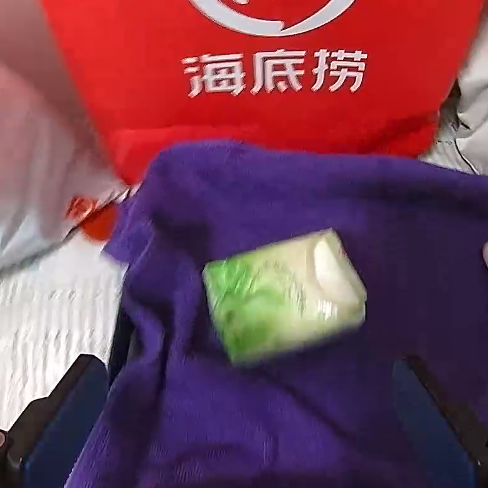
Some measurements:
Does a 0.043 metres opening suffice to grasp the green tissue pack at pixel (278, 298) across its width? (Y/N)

N.

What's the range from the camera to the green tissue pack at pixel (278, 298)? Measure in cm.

19.0 centimetres.

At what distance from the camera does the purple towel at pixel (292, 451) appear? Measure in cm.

17.4 centimetres.

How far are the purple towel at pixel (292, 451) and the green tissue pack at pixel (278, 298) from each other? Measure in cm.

7.8 centimetres.

